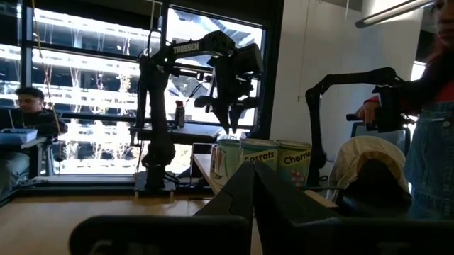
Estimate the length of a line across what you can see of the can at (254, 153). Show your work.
Real size ~ 6.0 cm
Opposite edges: (240, 152), (277, 156)
Size in pixels = sqrt((277 - 240)**2 + (156 - 152)**2) = 37 px
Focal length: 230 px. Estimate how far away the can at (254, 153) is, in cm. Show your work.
Distance from the camera = focal length * real size / size in pixels = 230 * 6.0 / 37 = 37.3 cm
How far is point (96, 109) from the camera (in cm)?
266.2
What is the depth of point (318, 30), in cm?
270.3
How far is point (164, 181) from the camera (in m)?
0.762
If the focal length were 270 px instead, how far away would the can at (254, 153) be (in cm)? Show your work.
Distance from the camera = focal length * real size / size in pixels = 270 * 6.0 / 37 = 43.8 cm
